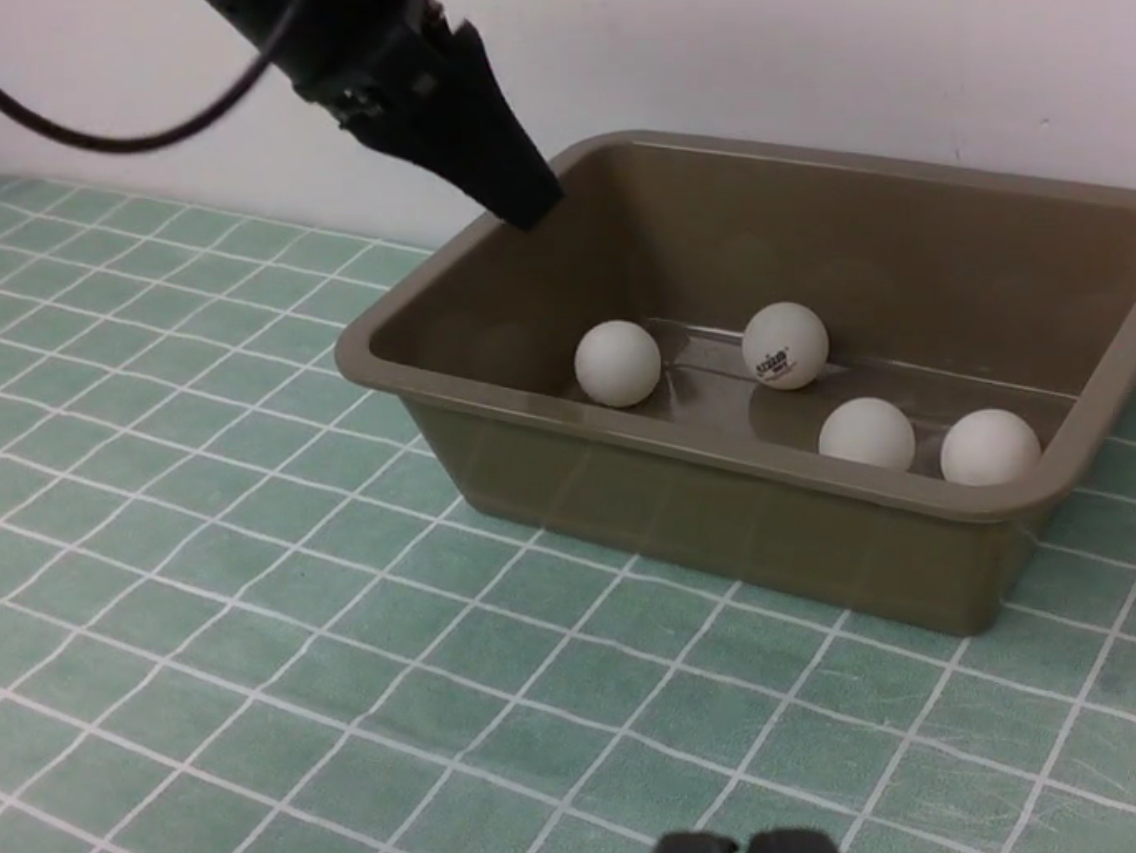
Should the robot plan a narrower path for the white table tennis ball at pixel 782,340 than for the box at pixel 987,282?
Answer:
yes
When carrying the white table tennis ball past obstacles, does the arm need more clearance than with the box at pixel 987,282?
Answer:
no
